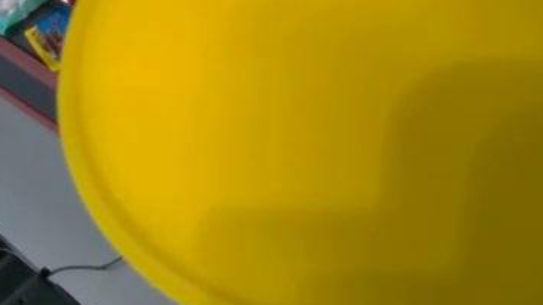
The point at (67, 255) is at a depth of 54.6in.
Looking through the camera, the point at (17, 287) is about 19.1in away.
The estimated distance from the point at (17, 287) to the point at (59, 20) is 26.5in.
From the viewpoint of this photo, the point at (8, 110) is 64.7in away.
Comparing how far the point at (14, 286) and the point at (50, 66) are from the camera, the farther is the point at (50, 66).
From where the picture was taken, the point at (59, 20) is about 40.3in away.
